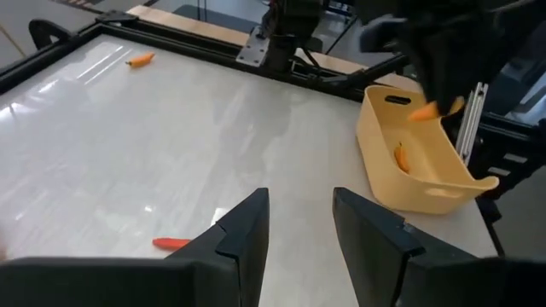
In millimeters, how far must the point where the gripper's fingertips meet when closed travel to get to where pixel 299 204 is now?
253

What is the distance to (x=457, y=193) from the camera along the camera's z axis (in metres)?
0.33

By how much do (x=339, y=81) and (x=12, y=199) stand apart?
20.90 inches

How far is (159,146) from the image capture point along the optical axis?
384 mm

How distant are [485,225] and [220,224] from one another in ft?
1.49

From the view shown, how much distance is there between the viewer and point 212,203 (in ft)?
1.10

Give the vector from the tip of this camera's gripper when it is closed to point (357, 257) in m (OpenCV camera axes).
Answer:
(0.015, 0.011, -0.027)

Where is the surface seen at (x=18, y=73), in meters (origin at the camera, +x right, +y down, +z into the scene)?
(-0.390, -0.125, 0.416)

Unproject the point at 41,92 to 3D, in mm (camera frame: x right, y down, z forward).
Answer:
(-353, -96, 412)

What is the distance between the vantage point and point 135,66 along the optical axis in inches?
19.69

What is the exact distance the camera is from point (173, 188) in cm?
33.9

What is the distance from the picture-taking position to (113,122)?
0.40 metres

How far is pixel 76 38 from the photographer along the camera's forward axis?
0.51 metres

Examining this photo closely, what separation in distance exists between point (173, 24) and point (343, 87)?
420mm

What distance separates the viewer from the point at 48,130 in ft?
1.20

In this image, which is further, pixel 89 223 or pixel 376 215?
pixel 89 223

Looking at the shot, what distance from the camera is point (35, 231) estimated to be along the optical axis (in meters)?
0.28

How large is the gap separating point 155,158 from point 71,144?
109 mm

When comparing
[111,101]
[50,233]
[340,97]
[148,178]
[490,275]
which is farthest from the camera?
[340,97]

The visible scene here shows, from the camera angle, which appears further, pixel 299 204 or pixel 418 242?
pixel 299 204

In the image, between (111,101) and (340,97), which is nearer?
(111,101)

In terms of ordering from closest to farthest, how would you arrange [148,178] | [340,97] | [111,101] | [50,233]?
[50,233]
[148,178]
[111,101]
[340,97]

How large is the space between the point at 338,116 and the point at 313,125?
0.216ft

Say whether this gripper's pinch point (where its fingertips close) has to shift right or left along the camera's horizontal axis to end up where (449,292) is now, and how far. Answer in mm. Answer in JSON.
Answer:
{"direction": "right", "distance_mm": 18}

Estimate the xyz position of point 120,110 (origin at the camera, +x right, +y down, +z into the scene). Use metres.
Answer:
(-0.236, -0.070, 0.418)

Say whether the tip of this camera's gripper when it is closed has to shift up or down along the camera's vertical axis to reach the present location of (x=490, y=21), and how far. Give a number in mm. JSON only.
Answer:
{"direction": "up", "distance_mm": 131}

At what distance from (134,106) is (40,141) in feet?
0.42
